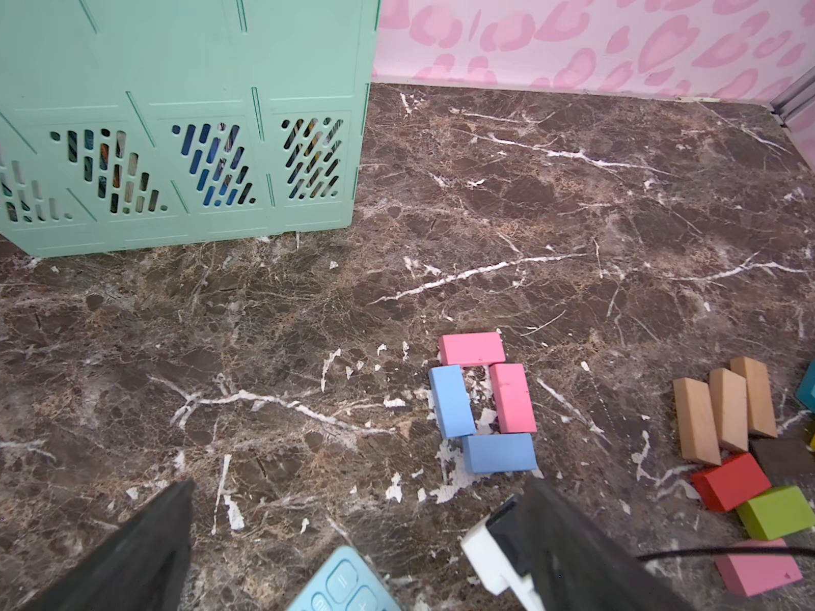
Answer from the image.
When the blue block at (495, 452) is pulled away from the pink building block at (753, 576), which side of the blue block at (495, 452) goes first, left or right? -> Left.
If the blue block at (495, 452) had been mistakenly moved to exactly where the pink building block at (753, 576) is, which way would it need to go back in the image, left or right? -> Left.
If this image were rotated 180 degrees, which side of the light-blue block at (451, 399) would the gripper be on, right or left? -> Right.
